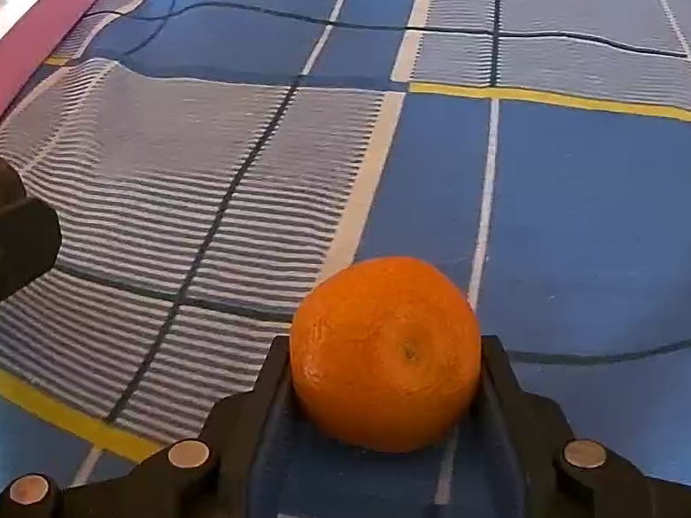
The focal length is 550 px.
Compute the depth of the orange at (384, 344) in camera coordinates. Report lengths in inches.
Around 3.8 in
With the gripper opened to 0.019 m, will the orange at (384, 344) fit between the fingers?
No
